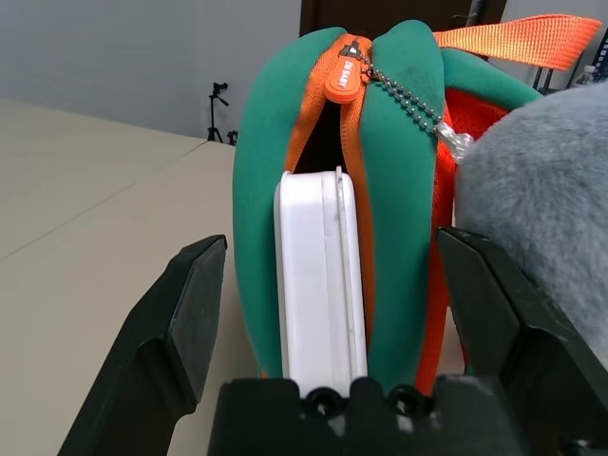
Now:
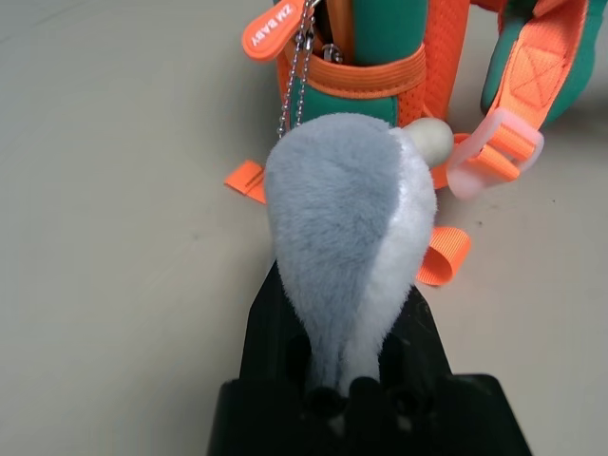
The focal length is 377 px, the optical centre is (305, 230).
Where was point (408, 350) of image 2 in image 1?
on the gripper
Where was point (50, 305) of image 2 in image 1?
out of view
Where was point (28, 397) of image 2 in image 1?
out of view
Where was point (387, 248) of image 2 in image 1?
out of view
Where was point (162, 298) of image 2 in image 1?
out of view
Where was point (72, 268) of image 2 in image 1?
out of view
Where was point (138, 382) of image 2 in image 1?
out of view
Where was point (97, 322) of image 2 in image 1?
out of view
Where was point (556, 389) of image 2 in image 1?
out of view
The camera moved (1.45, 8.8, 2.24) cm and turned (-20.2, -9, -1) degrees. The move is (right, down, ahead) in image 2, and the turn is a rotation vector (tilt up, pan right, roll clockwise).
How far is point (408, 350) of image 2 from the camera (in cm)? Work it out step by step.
Same point in image 1: it moves with the camera, so can't triangulate
Estimated depth ≈ 8.1 cm
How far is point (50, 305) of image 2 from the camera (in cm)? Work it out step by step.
Same point in image 1: out of view, so can't triangulate
Estimated depth ≈ 20.0 cm
